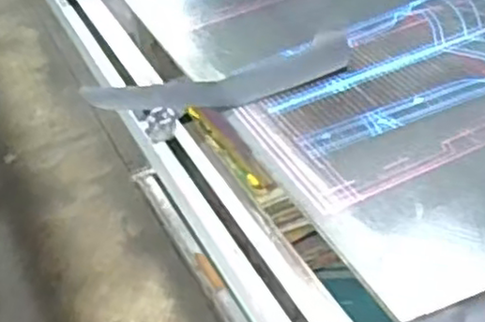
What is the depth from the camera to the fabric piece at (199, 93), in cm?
100.4
